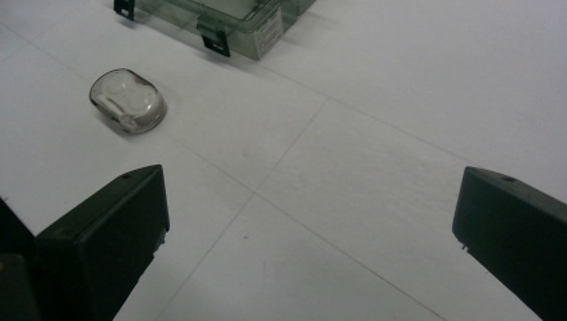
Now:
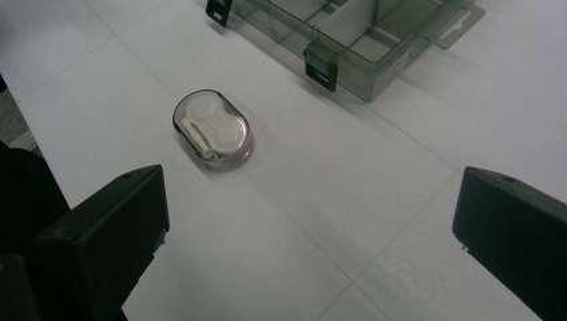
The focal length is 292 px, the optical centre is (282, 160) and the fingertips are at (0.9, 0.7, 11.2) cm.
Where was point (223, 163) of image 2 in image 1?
[140, 126]
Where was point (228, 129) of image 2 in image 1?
[139, 96]
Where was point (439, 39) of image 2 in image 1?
[299, 1]
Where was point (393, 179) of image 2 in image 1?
[281, 113]
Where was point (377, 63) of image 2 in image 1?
[249, 21]
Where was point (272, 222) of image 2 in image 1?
[186, 164]
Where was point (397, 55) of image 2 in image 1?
[267, 15]
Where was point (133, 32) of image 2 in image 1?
[47, 37]
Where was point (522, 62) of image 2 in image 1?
[371, 15]
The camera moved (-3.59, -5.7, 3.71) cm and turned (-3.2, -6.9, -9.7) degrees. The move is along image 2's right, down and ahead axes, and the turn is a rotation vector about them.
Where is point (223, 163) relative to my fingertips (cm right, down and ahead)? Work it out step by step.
Same point in image 1: (140, 126)
Lens distortion: small
With the camera's turn undone = (140, 126) rotated by (3.2, 6.9, 9.7) degrees = (189, 92)
Parallax in y = 92 - 163 = -71 px
Pixels from centre = 92 - 160 = -68 px
Depth = (focal length × move down - pixels from centre × move ahead) / parallax = (292 × (-5.7) - (-68) × 3.71) / (-71) = (-1664.4 - (-252.28)) / (-71) = -1412.12 / (-71) = 19.9 cm
Right of the camera = (x - centre x) × depth / focal length = (223 - 282) × 19.9 / 292 = -4.0 cm
Down from the camera = (y - centre y) × depth / focal length = (163 - 160) × 19.9 / 292 = 0.2 cm
From the fingertips = (right, down, depth) - fingertips = (-4.0, 0.2, 19.9) - (0.9, 0.7, 11.2) = (-4.9, -0.5, 8.7) cm
Between the fingers? no
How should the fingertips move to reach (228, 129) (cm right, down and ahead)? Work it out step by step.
Same point in image 1: (139, 96)
Lens distortion: small
With the camera's turn undone = (139, 96) rotated by (3.2, 6.9, 9.7) degrees = (192, 63)
Parallax in y = 63 - 129 = -66 px
Pixels from centre = 63 - 160 = -97 px
Depth = (focal length × move down - pixels from centre × move ahead) / parallax = (292 × (-5.7) - (-97) × 3.71) / (-66) = (-1664.4 - (-359.87)) / (-66) = -1304.53 / (-66) = 19.8 cm
Right of the camera = (x - centre x) × depth / focal length = (228 - 282) × 19.8 / 292 = -3.7 cm
Down from the camera = (y - centre y) × depth / focal length = (129 - 160) × 19.8 / 292 = -2.1 cm
From the fingertips = (right, down, depth) - fingertips = (-3.7, -2.1, 19.8) - (0.9, 0.7, 11.2) = (-4.6, -2.8, 8.6) cm
Between the fingers? no
